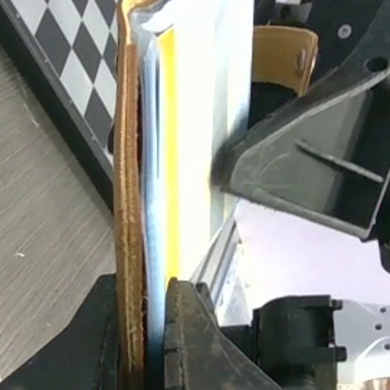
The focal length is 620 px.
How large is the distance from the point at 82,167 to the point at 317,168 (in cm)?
27.1

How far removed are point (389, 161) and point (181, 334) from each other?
0.559 feet

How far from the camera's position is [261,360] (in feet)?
1.817

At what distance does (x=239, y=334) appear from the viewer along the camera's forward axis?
58.6 cm

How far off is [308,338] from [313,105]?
1.200ft

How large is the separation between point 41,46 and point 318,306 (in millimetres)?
331

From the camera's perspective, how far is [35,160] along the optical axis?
410 mm

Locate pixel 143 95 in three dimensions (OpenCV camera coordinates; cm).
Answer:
(-1.0, -1.9, 11.9)

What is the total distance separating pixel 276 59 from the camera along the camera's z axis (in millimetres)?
261

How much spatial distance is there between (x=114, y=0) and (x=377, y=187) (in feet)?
1.168

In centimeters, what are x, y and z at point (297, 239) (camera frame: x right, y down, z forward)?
(14.2, 6.3, 89.1)

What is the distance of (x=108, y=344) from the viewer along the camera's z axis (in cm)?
9.6

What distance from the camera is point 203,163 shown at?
0.613 feet

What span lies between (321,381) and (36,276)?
278 mm

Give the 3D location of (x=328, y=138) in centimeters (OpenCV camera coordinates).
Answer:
(4.9, -2.1, 23.6)

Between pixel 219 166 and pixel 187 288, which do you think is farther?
pixel 219 166

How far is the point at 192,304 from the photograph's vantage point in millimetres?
118

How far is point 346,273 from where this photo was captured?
2.938 ft

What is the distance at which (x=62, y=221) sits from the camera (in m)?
0.431
